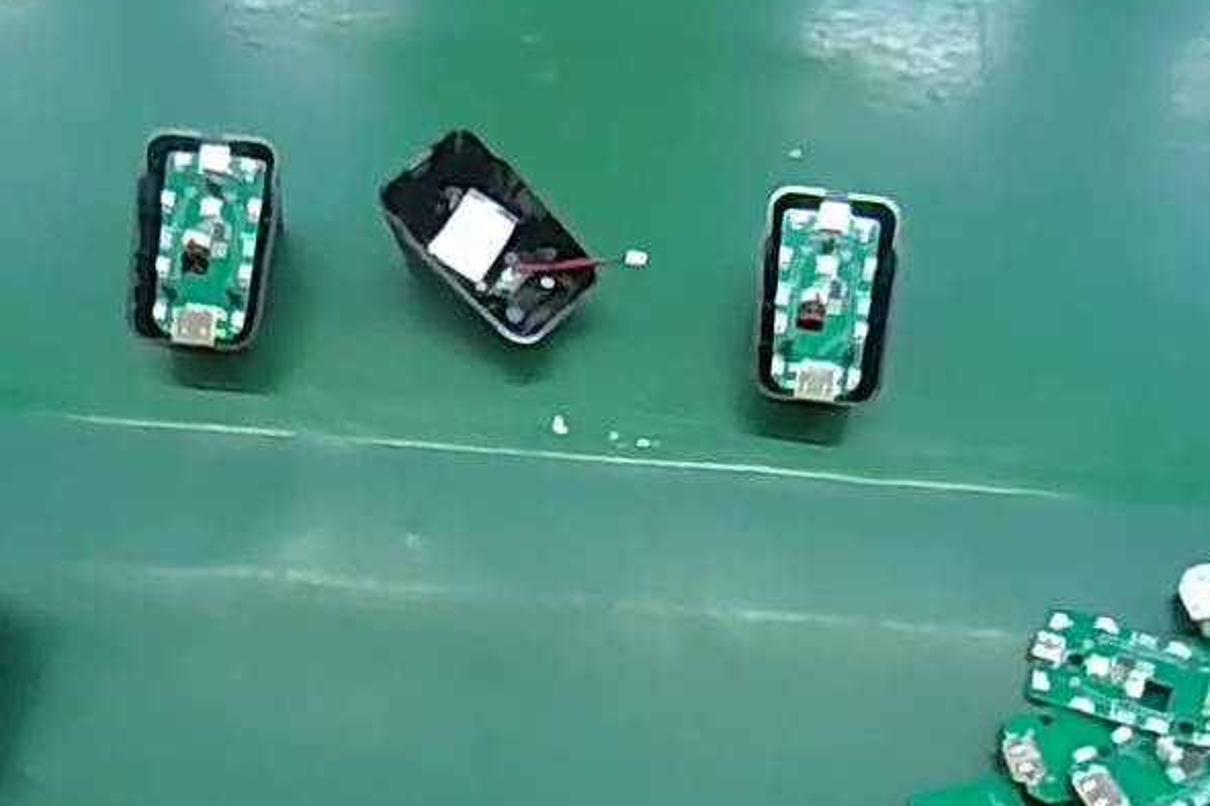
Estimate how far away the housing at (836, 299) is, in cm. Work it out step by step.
Edge pixels: (833, 193), (812, 407)
Actual size ~ 7.1 cm
Apparent size = sqrt((833 - 812)**2 + (407 - 193)**2) = 215 px
Focal length ~ 1250 px
Depth = focal length * actual size / apparent size = 1250 * 7.1 / 215 = 41.3 cm
